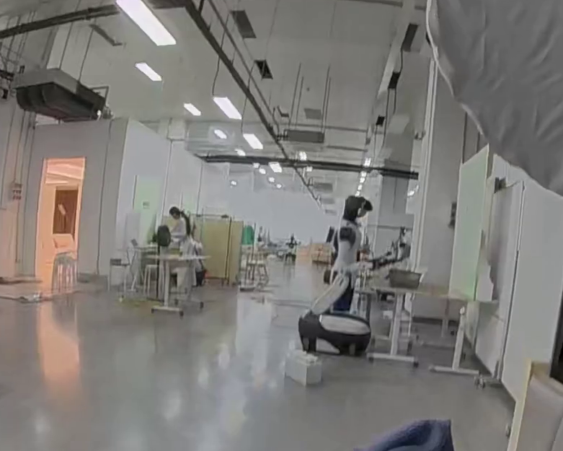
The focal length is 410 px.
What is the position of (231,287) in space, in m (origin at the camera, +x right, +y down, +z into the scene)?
(-0.867, 1.036, 6.983)

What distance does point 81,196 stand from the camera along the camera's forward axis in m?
7.010

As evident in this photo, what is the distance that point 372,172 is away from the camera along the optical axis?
7129mm

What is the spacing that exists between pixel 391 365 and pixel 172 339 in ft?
7.441

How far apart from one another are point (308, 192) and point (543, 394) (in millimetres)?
6736

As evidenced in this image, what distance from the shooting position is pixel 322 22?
21.551 ft

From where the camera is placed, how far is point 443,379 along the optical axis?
10.422 feet

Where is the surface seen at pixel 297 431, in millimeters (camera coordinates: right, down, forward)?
(58, 1185, 2179)

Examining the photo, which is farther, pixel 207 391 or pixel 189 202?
pixel 189 202

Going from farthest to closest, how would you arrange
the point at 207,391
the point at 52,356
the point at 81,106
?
the point at 81,106
the point at 52,356
the point at 207,391

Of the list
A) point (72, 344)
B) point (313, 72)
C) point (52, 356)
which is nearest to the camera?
point (52, 356)

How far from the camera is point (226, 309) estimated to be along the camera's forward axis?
228.32 inches

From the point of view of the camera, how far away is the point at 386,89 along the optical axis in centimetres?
708.3

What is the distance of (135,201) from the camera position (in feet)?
23.993

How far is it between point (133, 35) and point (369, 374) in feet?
22.316

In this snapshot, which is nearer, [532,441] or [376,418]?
[532,441]

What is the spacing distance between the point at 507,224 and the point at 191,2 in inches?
160.33

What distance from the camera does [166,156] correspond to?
312.75 inches

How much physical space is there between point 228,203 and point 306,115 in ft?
7.986

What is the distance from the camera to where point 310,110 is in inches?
322.64

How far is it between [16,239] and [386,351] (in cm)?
692.5

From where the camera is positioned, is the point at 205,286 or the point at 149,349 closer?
the point at 149,349

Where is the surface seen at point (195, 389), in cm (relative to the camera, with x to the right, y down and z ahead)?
(-65.9, 114.7, 278.6)
